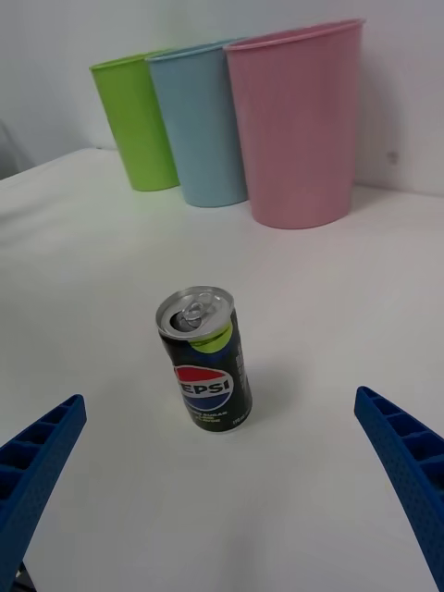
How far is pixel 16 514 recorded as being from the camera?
0.294ft

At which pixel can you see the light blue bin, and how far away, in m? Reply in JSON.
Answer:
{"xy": [198, 126], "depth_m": 0.530}

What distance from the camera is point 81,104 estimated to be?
104.5cm

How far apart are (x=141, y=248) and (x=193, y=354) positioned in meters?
0.346

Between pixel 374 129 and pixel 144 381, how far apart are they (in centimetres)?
47.8

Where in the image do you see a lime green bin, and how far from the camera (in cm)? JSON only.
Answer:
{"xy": [137, 120], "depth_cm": 63.9}

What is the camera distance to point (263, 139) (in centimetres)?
44.6

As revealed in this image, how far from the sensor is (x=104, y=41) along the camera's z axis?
0.830 meters

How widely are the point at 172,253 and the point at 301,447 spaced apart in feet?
1.074

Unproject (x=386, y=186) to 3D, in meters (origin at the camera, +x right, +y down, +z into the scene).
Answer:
(0.260, -0.174, 0.558)

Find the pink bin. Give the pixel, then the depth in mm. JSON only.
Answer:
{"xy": [295, 126], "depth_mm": 421}

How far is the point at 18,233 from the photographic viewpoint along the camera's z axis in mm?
665

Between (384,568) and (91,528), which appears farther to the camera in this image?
(91,528)

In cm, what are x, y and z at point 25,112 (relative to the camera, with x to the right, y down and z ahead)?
(-72.2, -69.9, 134.6)

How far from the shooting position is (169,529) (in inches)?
8.97

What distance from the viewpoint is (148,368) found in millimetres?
343

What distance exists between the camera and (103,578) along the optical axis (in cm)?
21.3

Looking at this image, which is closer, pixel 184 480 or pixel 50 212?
pixel 184 480

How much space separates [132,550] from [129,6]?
90.8 centimetres

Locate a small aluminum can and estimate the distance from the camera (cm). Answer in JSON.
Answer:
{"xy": [207, 356], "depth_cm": 22.6}

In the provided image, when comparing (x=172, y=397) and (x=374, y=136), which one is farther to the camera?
(x=374, y=136)
